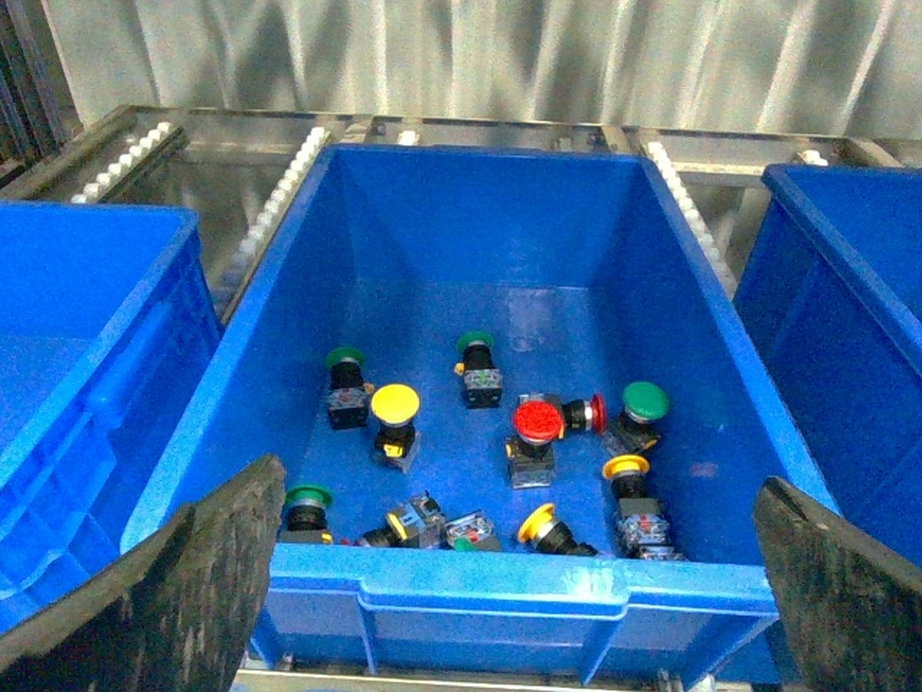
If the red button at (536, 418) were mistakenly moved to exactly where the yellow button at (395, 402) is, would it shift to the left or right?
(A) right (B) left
B
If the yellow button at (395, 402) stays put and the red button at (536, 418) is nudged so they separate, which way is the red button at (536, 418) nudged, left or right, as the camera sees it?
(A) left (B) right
B
